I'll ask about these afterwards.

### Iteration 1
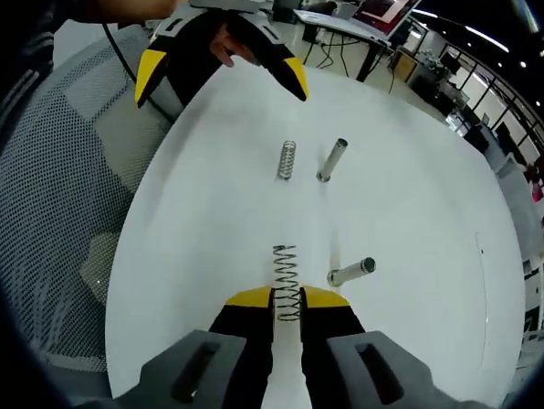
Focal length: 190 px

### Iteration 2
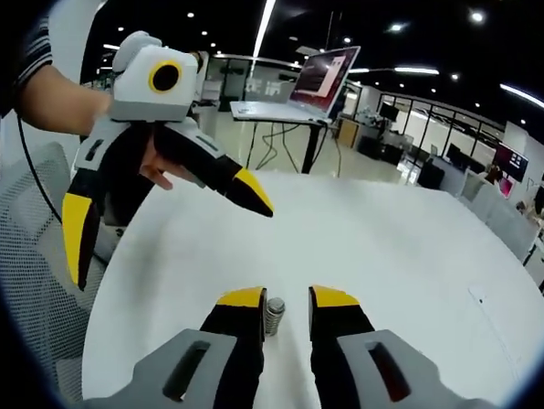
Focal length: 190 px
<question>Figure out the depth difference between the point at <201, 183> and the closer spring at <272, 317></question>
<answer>Roughly 0.057 meters.</answer>
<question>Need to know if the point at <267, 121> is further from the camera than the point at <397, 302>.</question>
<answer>Yes.</answer>
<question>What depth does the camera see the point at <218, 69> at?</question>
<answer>Roughly 4.342 meters.</answer>
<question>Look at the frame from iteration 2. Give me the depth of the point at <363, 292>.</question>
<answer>Roughly 0.212 meters.</answer>
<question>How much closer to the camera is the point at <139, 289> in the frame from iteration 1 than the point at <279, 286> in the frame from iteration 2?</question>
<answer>0.081 meters.</answer>
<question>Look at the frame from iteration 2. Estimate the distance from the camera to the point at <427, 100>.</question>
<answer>Roughly 3.487 meters.</answer>
